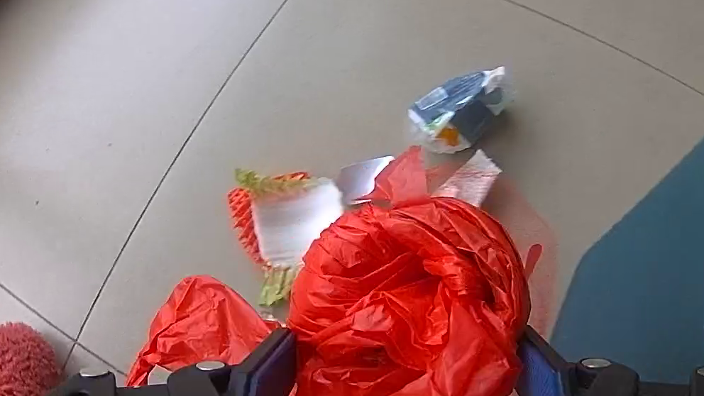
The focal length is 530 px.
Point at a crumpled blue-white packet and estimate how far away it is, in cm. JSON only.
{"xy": [461, 108], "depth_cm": 52.6}
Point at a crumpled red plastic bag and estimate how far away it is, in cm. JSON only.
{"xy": [408, 299], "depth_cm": 14.2}
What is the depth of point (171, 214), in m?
0.508
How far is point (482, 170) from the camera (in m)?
0.530
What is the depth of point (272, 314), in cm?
48.1
